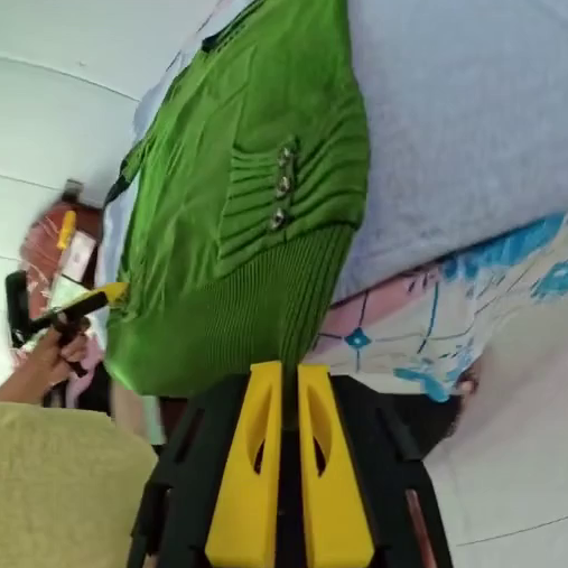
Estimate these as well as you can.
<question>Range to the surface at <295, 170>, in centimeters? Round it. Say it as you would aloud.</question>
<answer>Twenty-three centimetres.</answer>
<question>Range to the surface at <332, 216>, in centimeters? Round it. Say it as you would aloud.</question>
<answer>Nineteen centimetres.</answer>
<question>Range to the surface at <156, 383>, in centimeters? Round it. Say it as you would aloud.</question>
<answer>Thirty-two centimetres.</answer>
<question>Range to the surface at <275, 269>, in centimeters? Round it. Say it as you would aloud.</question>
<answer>Twenty-two centimetres.</answer>
